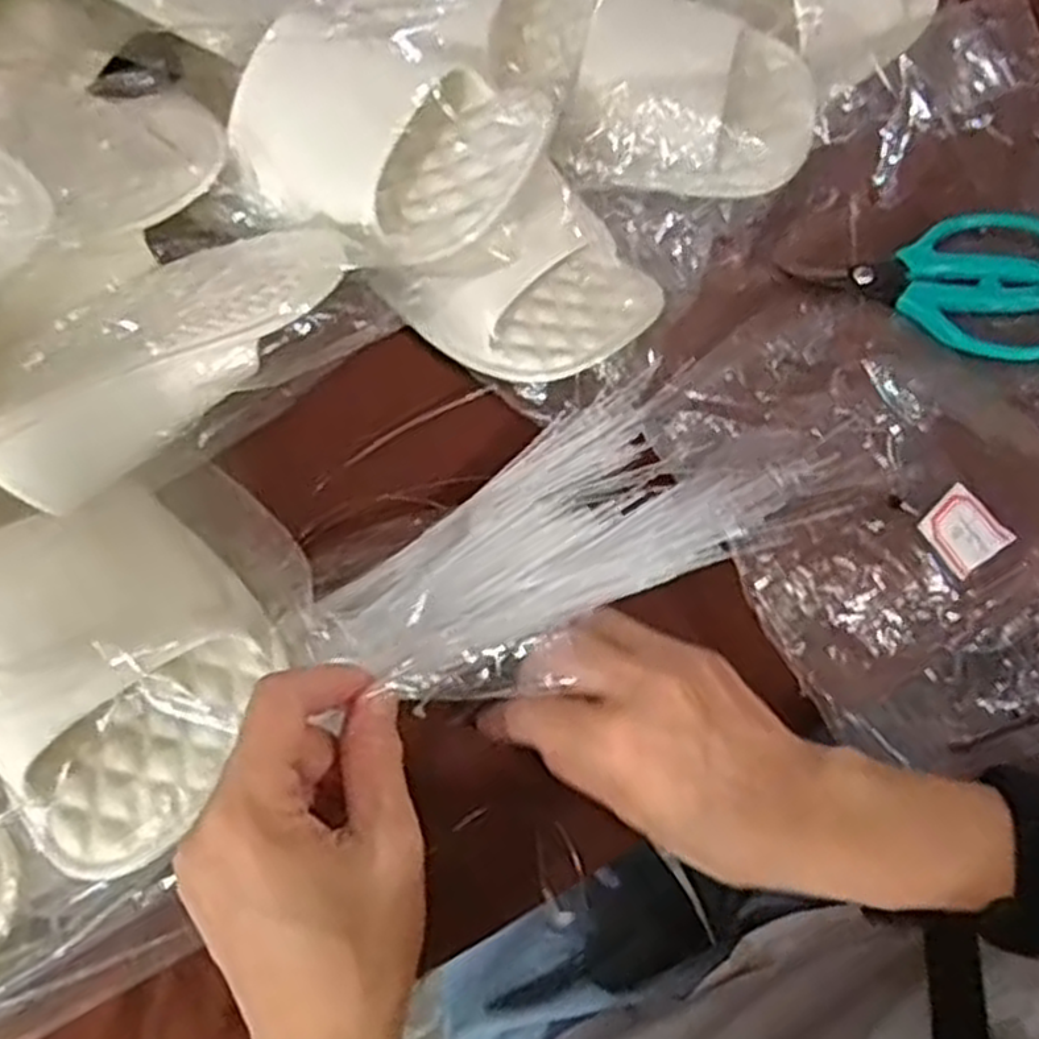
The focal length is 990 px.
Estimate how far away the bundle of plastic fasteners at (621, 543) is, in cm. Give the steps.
Edge pixels: (333, 662), (776, 430)
Physical size ≈ 20.5 cm
Size in the image = √((776 − 333)² + (662 − 430)²) = 500 px
Depth = focal length × physical size ÷ size in the image = 990 × 20.5 ÷ 500 = 40.6 cm
